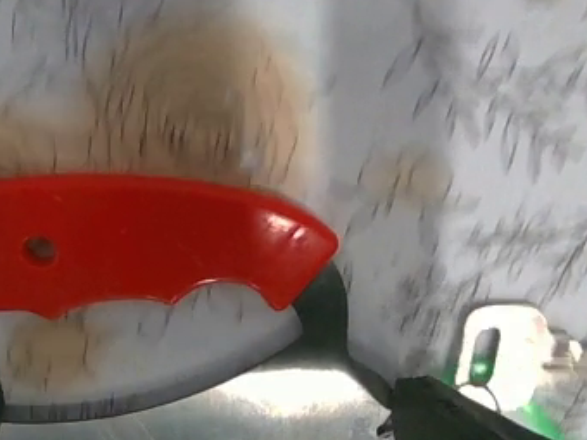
What's the range from the camera to the point at 318,52?
12 cm

Distance from the point at 306,190 to the point at 432,409?
5 cm

What is the distance between the camera and the point at 202,18?
12 cm

Between the point at 202,18 and the point at 318,52, what's the distance?
2 cm

What's the camera's distance to the point at 183,361?
14 cm

What is the depth value of the point at 506,12?
13 cm

Find the distance between the point at 183,361 and the point at 506,12.
9 cm

Less than 6.3 cm between the lens and the point at 306,190? Return a boolean.
false

